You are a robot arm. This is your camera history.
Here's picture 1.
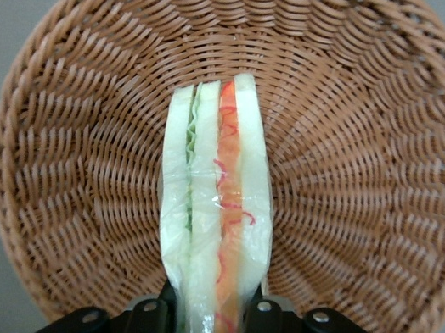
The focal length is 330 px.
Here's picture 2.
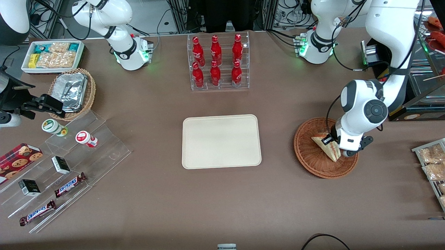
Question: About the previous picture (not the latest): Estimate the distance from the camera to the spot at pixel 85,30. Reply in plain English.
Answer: Maybe 18.9 cm.

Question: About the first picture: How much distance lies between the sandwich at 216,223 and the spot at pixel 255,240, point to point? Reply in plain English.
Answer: roughly 1.8 cm

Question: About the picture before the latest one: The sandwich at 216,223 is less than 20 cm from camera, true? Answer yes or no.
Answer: Yes.

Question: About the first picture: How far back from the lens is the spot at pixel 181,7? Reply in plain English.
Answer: Estimated at 19.5 cm.

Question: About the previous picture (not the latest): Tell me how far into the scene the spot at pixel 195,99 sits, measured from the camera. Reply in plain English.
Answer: Roughly 16.7 cm.

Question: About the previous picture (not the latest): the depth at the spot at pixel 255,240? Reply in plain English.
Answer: Maybe 13.7 cm.

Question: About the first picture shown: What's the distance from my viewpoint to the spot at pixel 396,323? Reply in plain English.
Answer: It's 19.9 cm away.

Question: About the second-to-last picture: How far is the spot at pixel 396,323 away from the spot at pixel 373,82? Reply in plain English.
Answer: Close to 15.4 cm.

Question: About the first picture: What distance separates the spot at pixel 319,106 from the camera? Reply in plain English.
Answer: Looks like 21.3 cm.

